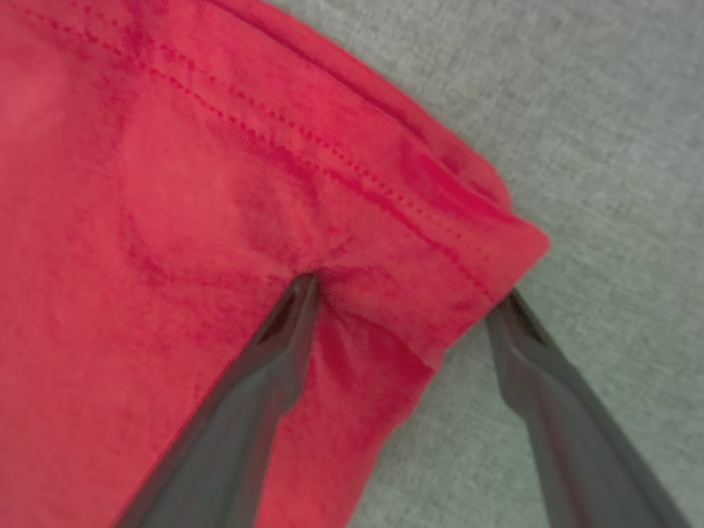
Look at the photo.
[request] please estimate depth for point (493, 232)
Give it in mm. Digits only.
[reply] 94
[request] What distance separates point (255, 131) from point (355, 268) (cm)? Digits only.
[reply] 4.0
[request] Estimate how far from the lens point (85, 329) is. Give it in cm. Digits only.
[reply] 11.1
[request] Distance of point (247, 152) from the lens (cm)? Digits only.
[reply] 10.3
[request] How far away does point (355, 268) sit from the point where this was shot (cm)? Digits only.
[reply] 10.3
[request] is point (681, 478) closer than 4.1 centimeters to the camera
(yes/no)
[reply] no
